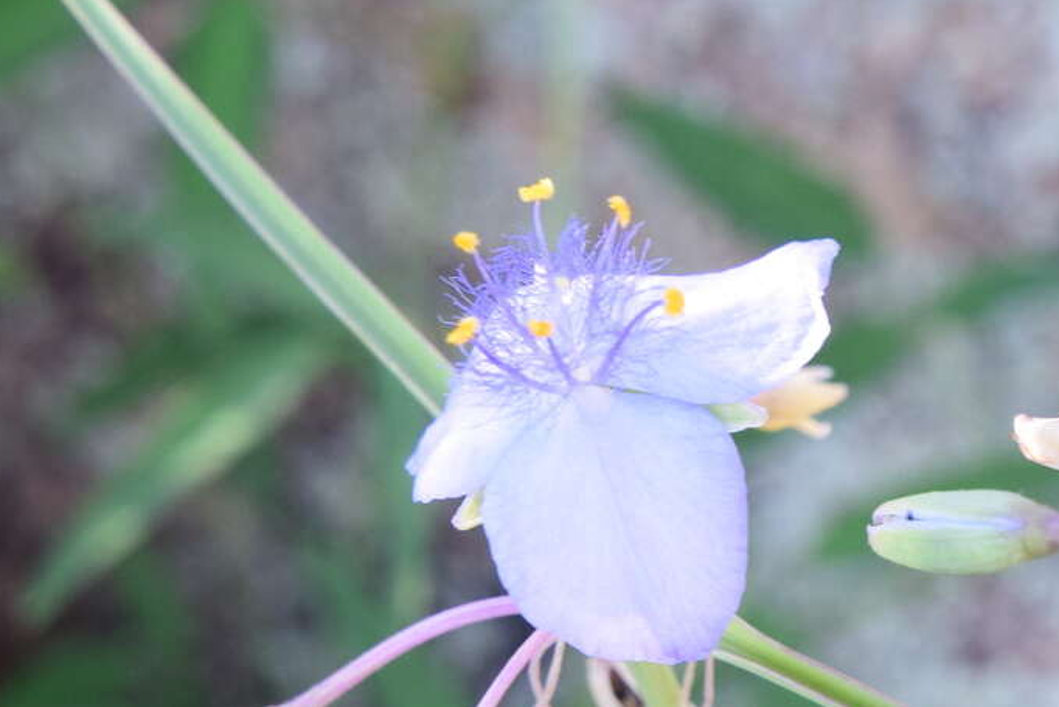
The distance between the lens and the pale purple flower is 14.5 centimeters.
